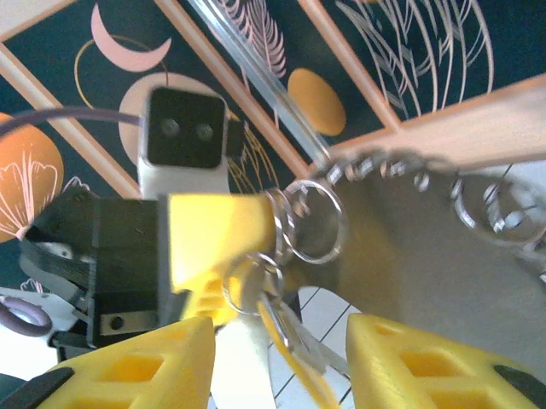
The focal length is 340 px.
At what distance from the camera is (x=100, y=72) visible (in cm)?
71.5

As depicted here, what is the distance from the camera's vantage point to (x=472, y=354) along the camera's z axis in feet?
0.220

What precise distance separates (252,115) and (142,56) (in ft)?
0.919

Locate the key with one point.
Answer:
(299, 340)

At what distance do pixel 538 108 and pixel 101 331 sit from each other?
1.848ft

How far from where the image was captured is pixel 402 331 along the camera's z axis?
0.254 ft

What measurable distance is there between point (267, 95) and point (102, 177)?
1.419 ft

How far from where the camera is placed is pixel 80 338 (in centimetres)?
24.1

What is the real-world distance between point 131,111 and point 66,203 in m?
0.588

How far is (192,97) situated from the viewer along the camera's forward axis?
0.575ft

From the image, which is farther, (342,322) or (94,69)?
(94,69)

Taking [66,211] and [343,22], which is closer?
[66,211]

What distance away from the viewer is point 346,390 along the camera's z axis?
15.44 inches

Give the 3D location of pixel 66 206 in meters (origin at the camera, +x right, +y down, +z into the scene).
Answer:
(-0.134, -0.001, 0.217)

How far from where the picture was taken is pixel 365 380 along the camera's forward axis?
0.250 feet

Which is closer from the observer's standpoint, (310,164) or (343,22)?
(343,22)

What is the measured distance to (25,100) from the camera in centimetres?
66.2

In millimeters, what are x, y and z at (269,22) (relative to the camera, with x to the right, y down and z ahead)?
(-8, -393, 708)
